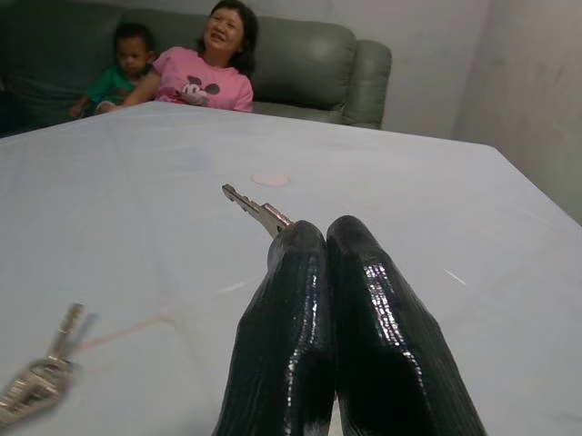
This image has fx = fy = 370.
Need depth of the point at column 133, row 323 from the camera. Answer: Looks like 8.2 inches.
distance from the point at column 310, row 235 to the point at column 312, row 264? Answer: Somewhere around 0.6 inches.
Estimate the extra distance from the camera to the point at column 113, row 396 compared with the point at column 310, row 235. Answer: About 3.2 inches.
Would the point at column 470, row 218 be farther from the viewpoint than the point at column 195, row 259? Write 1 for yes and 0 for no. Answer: 1
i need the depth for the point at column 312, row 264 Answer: Roughly 2.8 inches.
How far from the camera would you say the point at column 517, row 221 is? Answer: Its depth is about 15.8 inches.
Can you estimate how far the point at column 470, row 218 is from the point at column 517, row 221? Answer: 2.2 inches or so.
